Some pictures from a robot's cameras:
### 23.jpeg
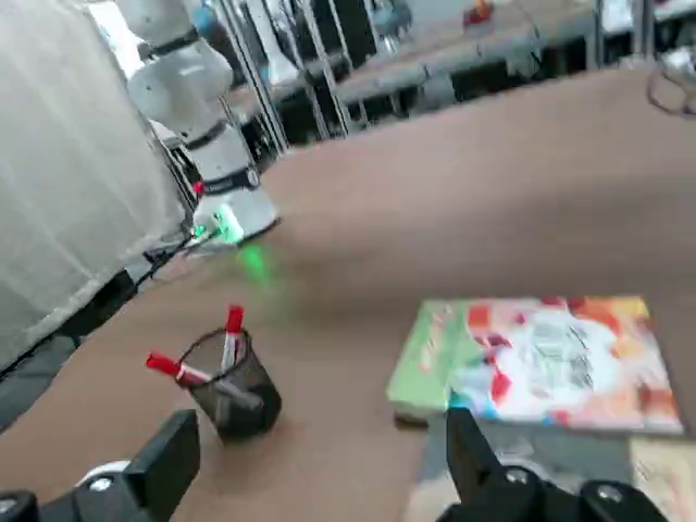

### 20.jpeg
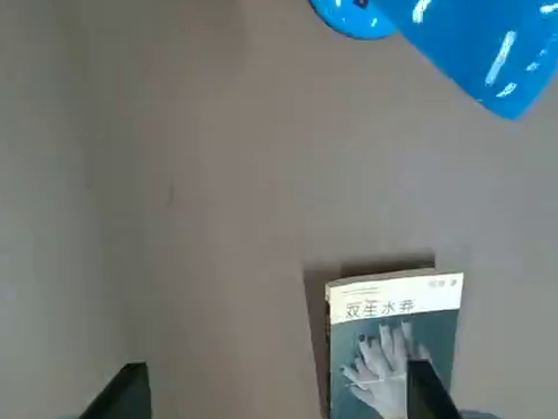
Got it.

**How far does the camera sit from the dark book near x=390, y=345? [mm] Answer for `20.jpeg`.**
534

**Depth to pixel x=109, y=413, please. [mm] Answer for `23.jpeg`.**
578

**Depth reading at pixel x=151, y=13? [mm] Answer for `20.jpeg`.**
455

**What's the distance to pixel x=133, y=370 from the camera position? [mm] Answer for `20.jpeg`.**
139

